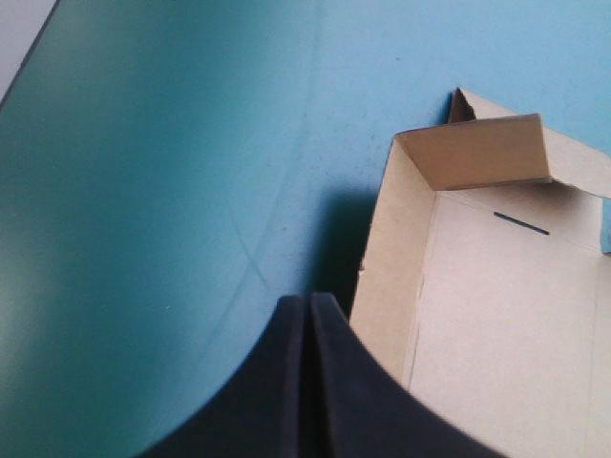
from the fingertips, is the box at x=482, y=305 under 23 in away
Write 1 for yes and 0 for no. 1
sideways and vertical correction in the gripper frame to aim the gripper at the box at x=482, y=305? right 5.9 in, down 5.7 in
